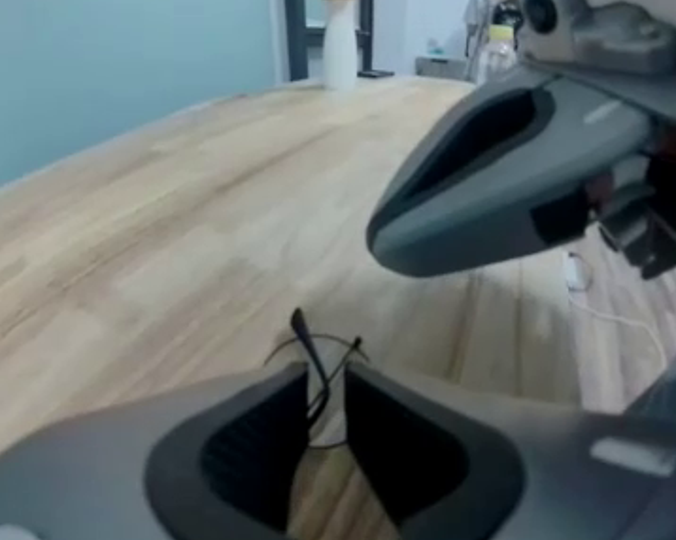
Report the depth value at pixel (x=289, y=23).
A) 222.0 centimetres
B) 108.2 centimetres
B)
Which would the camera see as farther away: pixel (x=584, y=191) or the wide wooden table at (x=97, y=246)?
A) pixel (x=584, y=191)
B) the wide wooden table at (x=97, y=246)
B)
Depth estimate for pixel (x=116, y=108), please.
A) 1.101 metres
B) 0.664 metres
B)
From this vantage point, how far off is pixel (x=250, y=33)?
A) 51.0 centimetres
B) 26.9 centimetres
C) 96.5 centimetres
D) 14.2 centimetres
C)
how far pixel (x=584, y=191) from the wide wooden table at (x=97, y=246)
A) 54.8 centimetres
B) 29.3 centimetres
B)
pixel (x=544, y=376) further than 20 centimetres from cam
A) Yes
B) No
B)
